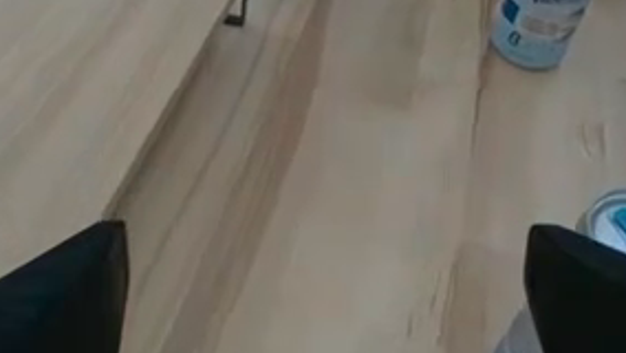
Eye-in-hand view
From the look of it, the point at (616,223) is 28 cm from the camera.
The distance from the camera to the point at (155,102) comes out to 42 cm.
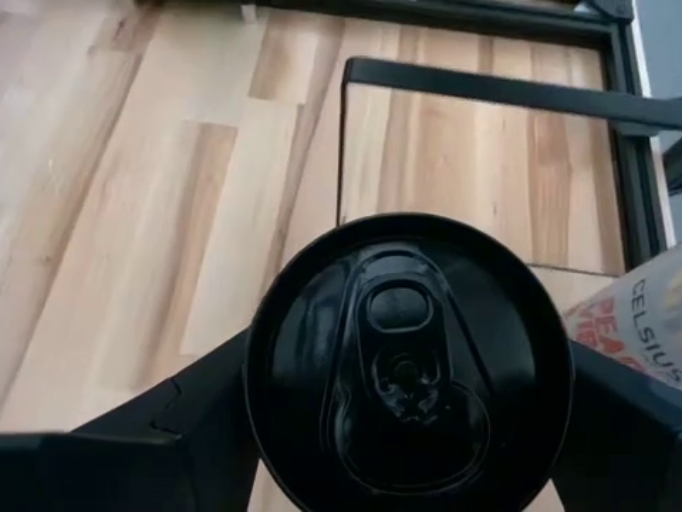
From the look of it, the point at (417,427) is 8 cm from the camera.
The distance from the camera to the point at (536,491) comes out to 7 cm.
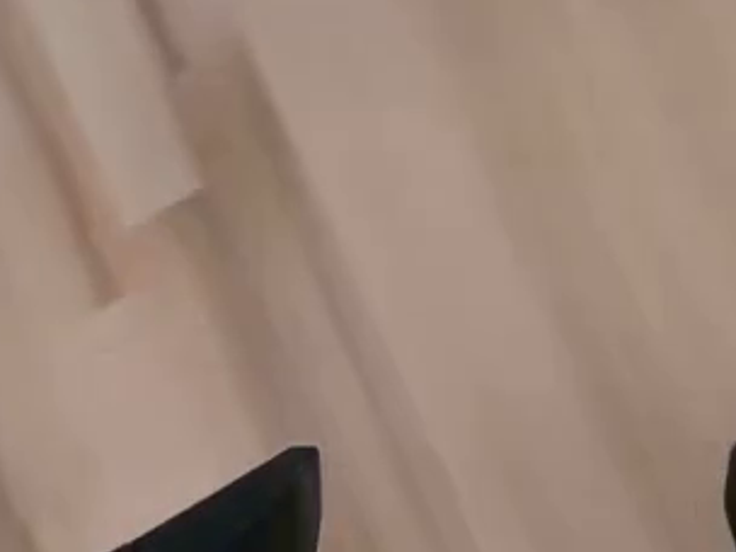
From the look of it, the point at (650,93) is 26 cm from the camera.
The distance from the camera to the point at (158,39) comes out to 36 cm.
